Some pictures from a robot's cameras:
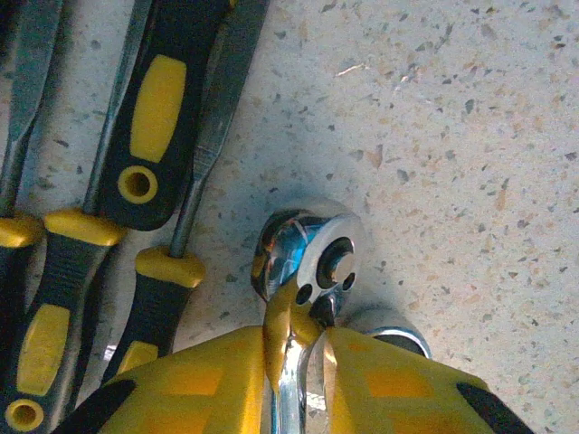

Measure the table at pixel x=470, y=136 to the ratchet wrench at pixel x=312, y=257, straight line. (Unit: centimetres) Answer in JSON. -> {"estimate_cm": 5.8}
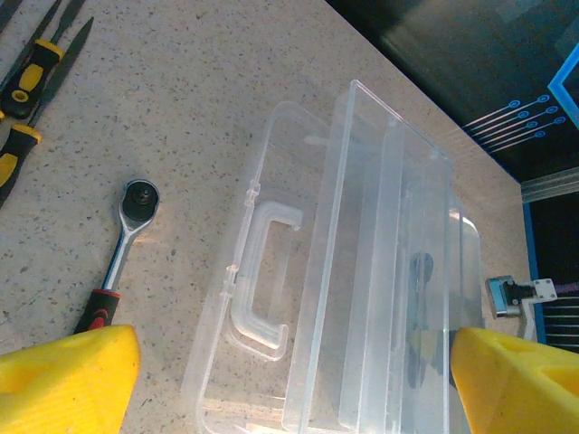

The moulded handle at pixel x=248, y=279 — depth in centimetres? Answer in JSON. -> {"estimate_cm": 30.0}
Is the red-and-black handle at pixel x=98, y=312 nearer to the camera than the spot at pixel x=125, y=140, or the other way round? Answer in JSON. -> {"estimate": "red-and-black handle at pixel x=98, y=312"}
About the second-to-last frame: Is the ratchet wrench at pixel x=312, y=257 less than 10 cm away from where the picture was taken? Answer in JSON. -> {"estimate": true}
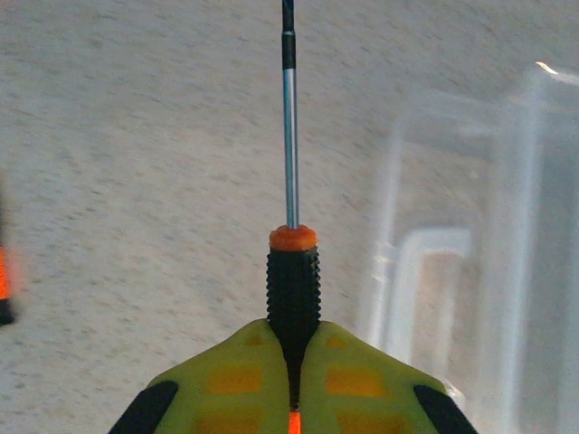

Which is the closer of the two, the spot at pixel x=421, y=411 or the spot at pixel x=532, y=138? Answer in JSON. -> {"estimate": "spot at pixel x=421, y=411"}
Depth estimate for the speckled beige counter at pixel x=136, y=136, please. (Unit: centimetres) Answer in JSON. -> {"estimate_cm": 23.0}
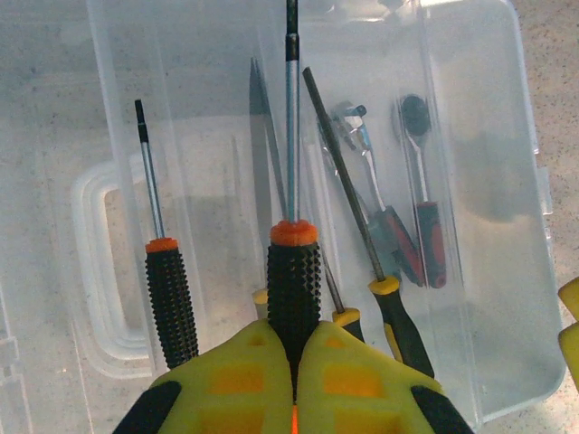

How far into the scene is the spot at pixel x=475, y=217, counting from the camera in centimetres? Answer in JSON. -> {"estimate_cm": 28.2}
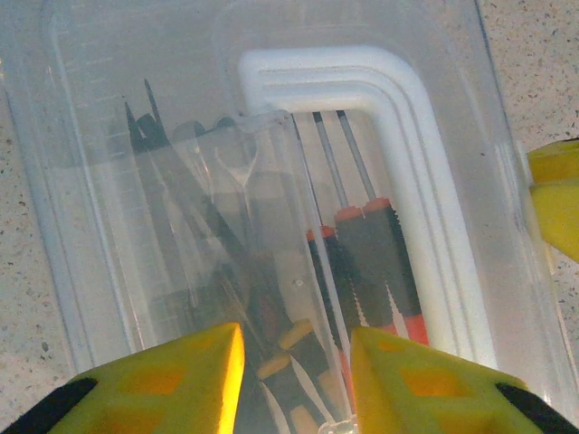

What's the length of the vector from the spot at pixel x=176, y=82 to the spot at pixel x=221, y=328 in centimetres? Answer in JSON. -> {"estimate_cm": 17.6}
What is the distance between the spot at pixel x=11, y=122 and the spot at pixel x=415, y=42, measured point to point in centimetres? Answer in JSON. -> {"estimate_cm": 25.6}
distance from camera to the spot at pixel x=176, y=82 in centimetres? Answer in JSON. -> {"estimate_cm": 21.4}
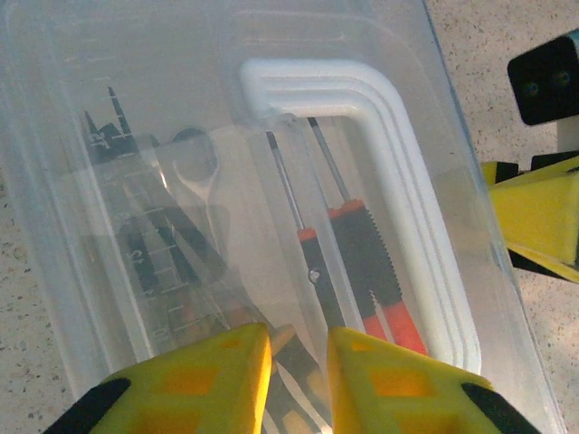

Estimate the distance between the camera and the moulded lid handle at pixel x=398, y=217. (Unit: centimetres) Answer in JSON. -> {"estimate_cm": 12.0}
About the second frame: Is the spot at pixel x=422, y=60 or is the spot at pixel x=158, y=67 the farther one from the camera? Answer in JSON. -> {"estimate": "spot at pixel x=422, y=60"}
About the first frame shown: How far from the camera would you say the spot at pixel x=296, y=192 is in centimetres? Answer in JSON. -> {"estimate_cm": 9.5}
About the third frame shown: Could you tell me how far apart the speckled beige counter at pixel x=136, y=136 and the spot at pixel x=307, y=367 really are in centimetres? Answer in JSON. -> {"estimate_cm": 21.0}
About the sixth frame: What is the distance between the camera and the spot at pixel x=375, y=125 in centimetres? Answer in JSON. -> {"estimate_cm": 11.9}
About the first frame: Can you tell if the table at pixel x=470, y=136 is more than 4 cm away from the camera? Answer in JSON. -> {"estimate": true}
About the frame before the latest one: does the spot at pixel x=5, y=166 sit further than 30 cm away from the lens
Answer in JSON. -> {"estimate": false}
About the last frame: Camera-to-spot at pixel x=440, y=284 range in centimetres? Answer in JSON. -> {"estimate_cm": 12.1}
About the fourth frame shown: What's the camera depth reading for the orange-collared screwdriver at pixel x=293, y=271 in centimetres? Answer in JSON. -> {"estimate_cm": 8.6}
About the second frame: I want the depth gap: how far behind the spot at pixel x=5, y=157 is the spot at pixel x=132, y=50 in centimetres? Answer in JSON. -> {"estimate_cm": 8.1}
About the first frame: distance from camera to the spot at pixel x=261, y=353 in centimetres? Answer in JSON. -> {"estimate_cm": 8.3}
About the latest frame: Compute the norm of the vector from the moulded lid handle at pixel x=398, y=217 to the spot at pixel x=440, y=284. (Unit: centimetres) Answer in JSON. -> {"estimate_cm": 2.8}
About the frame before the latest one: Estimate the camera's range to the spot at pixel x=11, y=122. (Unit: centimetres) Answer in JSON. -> {"estimate_cm": 20.7}
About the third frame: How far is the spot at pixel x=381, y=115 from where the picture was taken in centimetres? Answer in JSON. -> {"estimate_cm": 25.5}
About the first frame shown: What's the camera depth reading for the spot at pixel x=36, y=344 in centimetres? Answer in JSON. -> {"estimate_cm": 8.1}
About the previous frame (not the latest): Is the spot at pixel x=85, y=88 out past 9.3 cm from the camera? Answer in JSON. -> {"estimate": true}
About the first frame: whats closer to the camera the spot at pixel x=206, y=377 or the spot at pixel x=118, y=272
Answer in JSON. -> {"estimate": "spot at pixel x=206, y=377"}
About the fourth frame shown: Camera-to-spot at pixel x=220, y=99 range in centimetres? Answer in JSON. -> {"estimate_cm": 24.3}
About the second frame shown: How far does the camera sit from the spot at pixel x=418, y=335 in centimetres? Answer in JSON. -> {"estimate_cm": 26.0}
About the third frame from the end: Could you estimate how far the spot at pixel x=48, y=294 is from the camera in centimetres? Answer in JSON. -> {"estimate_cm": 21.6}
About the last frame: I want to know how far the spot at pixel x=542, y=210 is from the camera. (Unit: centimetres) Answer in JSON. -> {"estimate_cm": 13.1}
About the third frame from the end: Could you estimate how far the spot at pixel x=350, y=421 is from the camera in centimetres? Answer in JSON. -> {"estimate_cm": 5.8}
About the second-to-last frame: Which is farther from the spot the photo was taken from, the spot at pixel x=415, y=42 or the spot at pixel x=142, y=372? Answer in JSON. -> {"estimate": "spot at pixel x=415, y=42"}
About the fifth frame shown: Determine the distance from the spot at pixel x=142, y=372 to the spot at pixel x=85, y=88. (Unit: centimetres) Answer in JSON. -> {"estimate_cm": 19.6}
